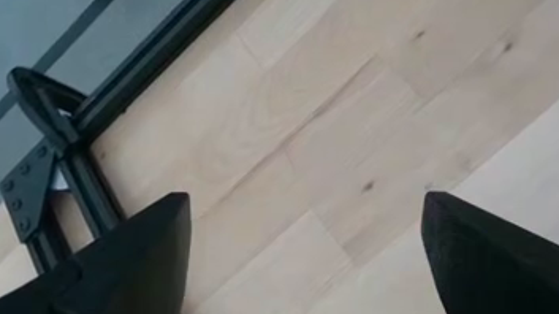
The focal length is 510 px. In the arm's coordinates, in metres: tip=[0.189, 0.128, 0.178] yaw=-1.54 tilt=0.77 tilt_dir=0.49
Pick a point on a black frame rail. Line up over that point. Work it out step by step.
Black frame rail: pixel (72, 116)
Going straight down, the gripper lands at: (425, 268)
Error right in the image ≈ -0.255 m
Error up in the image ≈ 0.122 m
Image right, in the arm's axes = (cos(yaw), sin(yaw)) = (cos(-1.54), sin(-1.54)) = (0.031, -1.000)
Image up, in the arm's axes = (-sin(yaw), cos(yaw)) = (1.000, 0.031)
Move = error right * image right + error up * image up = -0.255 * (0.031, -1.000) + 0.122 * (1.000, 0.031) = (0.114, 0.259) m
Goal = tip + move = (0.189, 0.128) + (0.114, 0.259) = (0.303, 0.387) m
Distance to move = sqrt(0.114^2 + 0.259^2) = 0.283 m
Lined up before the move (within 0.02 m)? 0.283 >= 0.02, so no
